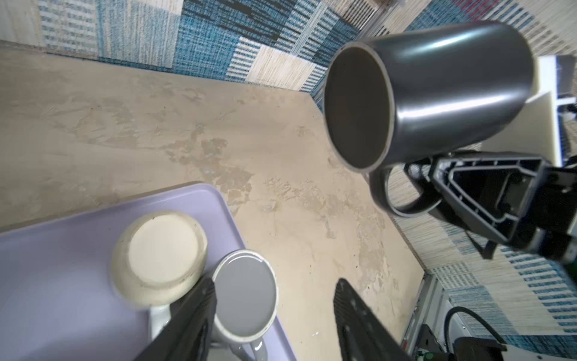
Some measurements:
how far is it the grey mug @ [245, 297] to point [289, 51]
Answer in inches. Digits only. 24.3
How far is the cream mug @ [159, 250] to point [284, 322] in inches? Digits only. 9.2
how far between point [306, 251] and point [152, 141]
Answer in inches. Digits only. 13.6
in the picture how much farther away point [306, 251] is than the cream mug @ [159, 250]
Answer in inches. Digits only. 8.7
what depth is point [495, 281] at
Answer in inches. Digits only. 21.8
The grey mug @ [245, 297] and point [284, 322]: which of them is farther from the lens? point [284, 322]
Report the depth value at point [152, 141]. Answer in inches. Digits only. 13.7
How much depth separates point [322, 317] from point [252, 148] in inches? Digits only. 4.5
